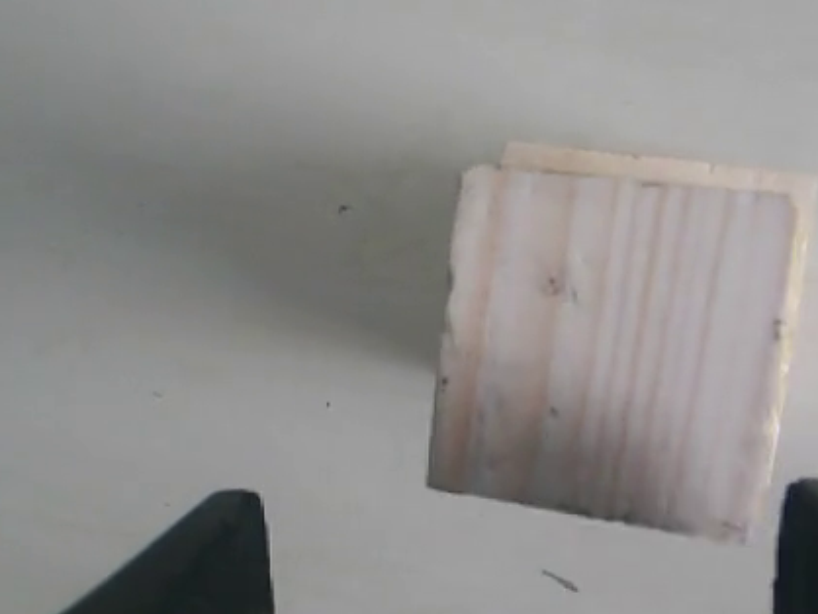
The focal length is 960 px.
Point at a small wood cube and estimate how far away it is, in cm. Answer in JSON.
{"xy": [621, 315], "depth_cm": 13.6}
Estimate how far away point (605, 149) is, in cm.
32.6
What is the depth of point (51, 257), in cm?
37.5
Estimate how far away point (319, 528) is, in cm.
35.6
